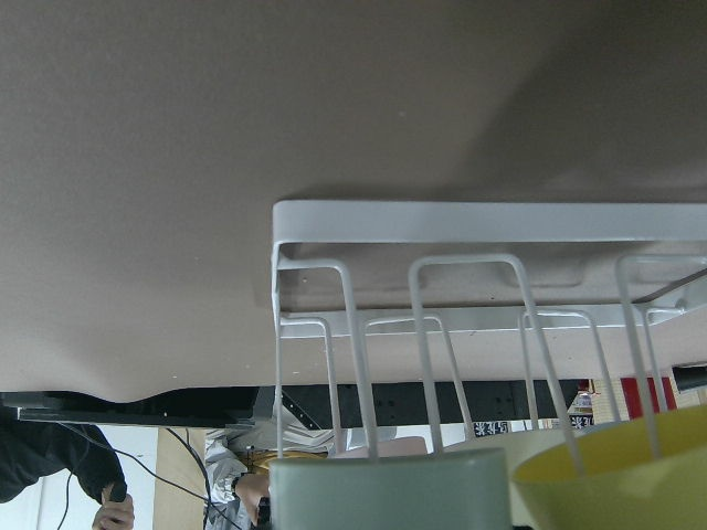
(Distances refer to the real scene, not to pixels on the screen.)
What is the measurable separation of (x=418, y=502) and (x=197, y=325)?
203 mm

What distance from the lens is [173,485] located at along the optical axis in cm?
102.8

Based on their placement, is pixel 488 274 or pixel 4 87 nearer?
pixel 4 87

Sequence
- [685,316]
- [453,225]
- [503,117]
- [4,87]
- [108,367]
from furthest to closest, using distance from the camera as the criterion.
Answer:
1. [108,367]
2. [685,316]
3. [453,225]
4. [503,117]
5. [4,87]

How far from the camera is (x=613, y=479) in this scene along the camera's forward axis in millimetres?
129

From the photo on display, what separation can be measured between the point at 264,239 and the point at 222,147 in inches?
2.34

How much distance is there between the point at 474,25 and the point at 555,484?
4.66 inches

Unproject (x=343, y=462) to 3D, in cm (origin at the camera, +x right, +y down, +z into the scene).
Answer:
(-0.3, 4.8, 12.8)

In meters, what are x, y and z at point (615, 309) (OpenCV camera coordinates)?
(0.155, 0.025, 0.304)

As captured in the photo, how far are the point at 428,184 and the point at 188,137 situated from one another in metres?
0.071

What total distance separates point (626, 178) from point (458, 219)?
0.054 metres

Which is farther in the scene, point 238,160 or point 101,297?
point 101,297

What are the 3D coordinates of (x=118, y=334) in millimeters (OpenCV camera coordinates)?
(-137, 39, 300)

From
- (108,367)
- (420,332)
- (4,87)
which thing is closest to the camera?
(4,87)

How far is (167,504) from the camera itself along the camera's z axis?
102.4 centimetres

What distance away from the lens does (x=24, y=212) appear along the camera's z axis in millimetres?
158

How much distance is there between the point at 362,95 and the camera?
11.8 centimetres

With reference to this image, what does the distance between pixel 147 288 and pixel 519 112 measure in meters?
0.176

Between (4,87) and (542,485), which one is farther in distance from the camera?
(542,485)

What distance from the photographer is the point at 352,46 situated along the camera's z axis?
0.104 m

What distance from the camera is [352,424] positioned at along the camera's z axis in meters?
0.571

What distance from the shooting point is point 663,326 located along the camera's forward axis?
1.241ft

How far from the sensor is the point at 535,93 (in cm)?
12.1
